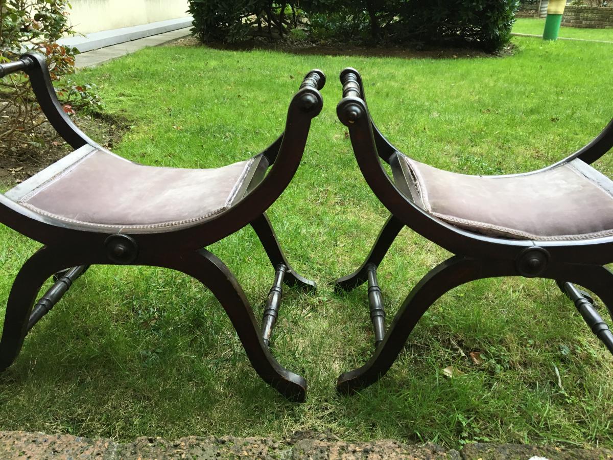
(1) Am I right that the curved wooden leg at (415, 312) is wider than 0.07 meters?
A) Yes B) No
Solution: B) No
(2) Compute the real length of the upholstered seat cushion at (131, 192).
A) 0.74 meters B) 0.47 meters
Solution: B) 0.47 meters
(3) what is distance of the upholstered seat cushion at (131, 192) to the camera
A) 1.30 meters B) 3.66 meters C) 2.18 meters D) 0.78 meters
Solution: A) 1.30 meters
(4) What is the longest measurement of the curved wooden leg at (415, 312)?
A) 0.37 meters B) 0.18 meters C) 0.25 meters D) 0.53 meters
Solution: A) 0.37 meters
